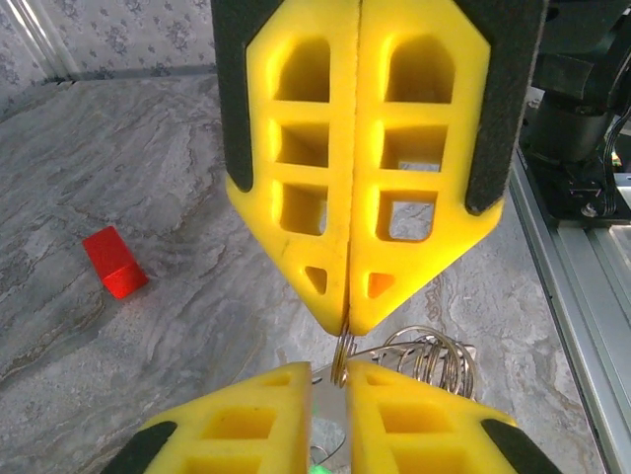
For the red block at (113, 263), the width is 3.1 cm.
